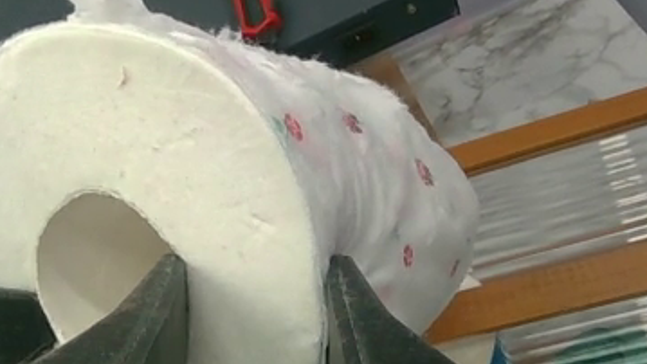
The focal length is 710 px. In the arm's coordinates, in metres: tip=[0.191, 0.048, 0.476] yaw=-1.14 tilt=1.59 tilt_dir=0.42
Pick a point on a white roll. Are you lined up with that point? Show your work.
White roll: at (118, 136)
Spot straight below the gripper: (260, 274)
Error right in the image ~ -0.016 m
Error up in the image ~ 0.017 m
Image right, in the arm's axes = (cos(yaw), sin(yaw)) = (cos(-1.14), sin(-1.14)) = (0.418, -0.909)
Image up, in the arm's axes = (-sin(yaw), cos(yaw)) = (0.909, 0.418)
Move = error right * image right + error up * image up = -0.016 * (0.418, -0.909) + 0.017 * (0.909, 0.418) = (0.009, 0.022) m
Target = tip + move = (0.191, 0.048) + (0.009, 0.022) = (0.200, 0.070) m
Distance to move = sqrt(0.009**2 + 0.022**2) = 0.024 m
Lined up (within 0.02 m)? 0.024 >= 0.02, so no
